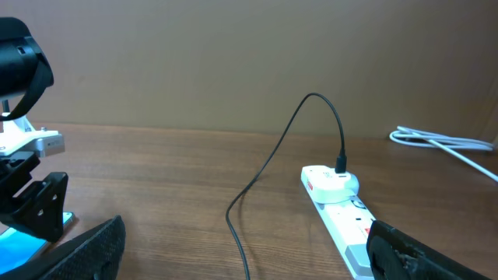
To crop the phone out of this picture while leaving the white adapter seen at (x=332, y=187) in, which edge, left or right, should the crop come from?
left
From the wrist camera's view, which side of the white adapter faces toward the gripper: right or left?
left
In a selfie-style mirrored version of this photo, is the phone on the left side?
no
